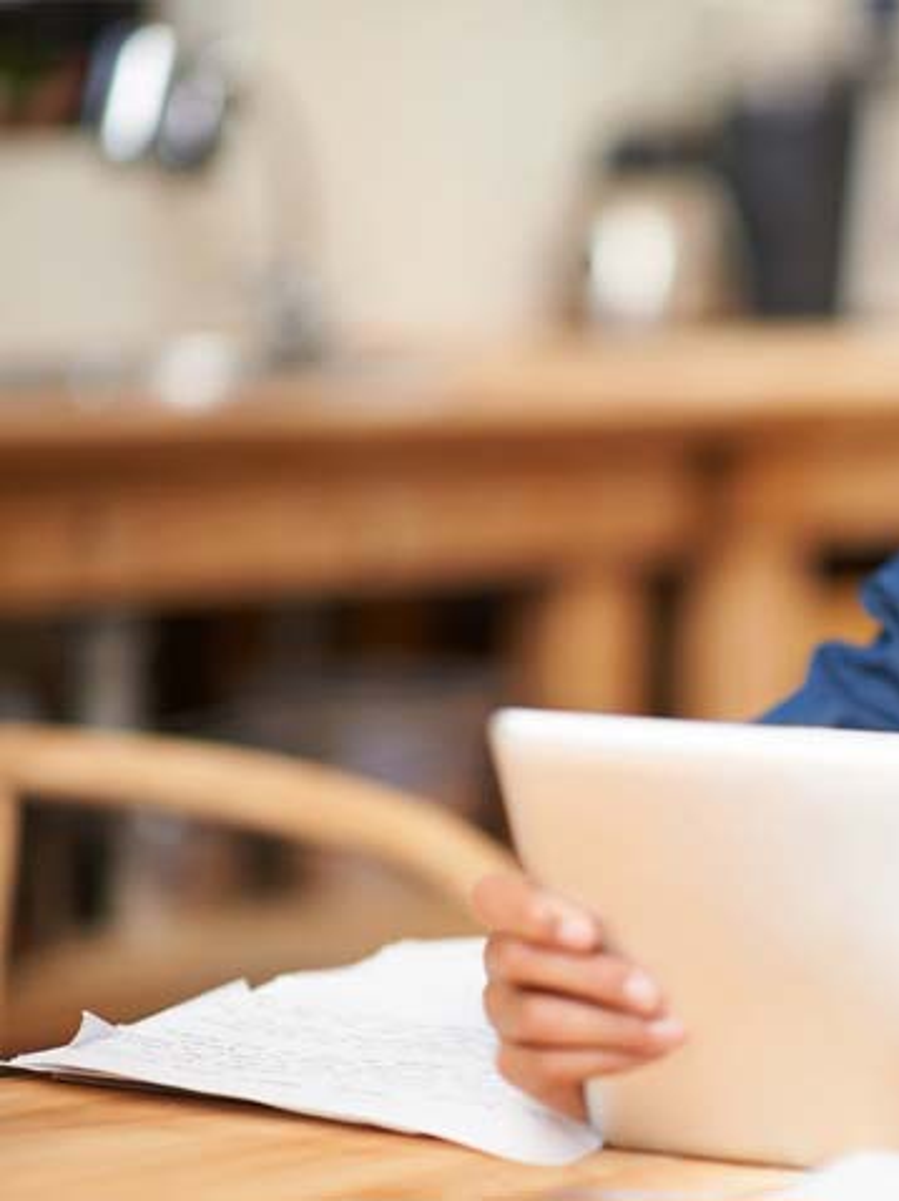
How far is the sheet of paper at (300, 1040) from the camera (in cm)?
142.9
